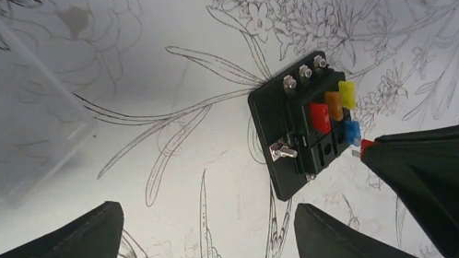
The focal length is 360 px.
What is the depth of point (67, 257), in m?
0.096
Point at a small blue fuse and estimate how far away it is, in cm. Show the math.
Pixel: (352, 125)
Edges: (353, 121), (353, 144)
Span in the image = 144 - 121 = 23 px
Actual span ≈ 1.6 cm
Depth = focal length · actual span / span in the image = 360 · 1.6 / 23 = 25.0 cm
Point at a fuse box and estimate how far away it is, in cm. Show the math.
Pixel: (305, 127)
Edges: (263, 150), (354, 89)
Span in the image = √((354 - 263)² + (150 - 89)²) = 110 px
Actual span ≈ 7.2 cm
Depth = focal length · actual span / span in the image = 360 · 7.2 / 110 = 23.6 cm
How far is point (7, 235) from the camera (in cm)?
15.9
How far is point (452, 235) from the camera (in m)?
0.184
